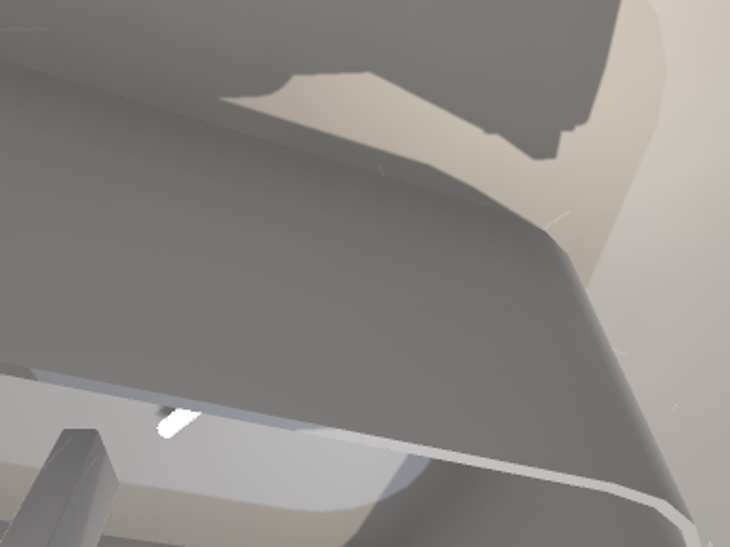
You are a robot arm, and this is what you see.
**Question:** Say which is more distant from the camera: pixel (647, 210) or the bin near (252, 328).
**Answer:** Pixel (647, 210)

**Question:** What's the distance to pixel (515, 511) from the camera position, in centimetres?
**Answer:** 19.5 cm

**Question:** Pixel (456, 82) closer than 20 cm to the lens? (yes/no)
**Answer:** Yes

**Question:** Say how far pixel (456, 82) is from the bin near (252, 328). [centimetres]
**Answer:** 7.7 cm

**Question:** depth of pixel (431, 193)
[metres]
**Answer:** 0.162 m

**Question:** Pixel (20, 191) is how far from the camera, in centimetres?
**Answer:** 10.9 cm

